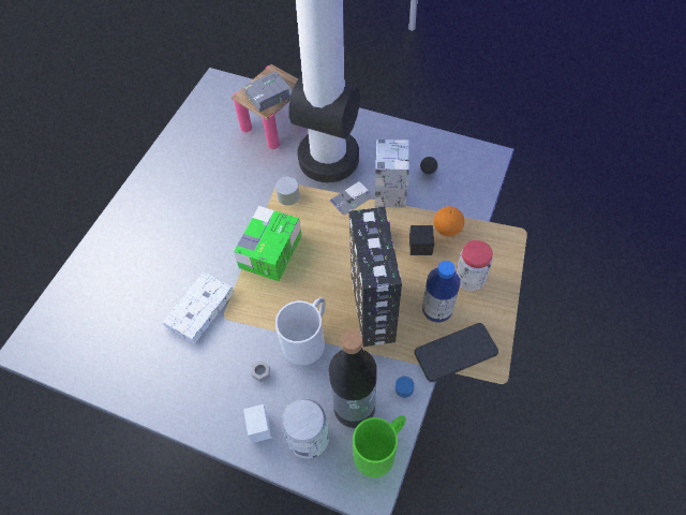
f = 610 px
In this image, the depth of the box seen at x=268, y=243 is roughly 1.23 m.
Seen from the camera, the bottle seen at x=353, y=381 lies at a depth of 0.92 m.
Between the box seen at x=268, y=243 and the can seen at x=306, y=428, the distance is 0.40 m.
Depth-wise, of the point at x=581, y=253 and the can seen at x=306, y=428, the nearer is the can seen at x=306, y=428.
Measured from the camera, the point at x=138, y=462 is 1.74 m away.
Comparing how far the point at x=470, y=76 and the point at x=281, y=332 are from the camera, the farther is the point at x=470, y=76.
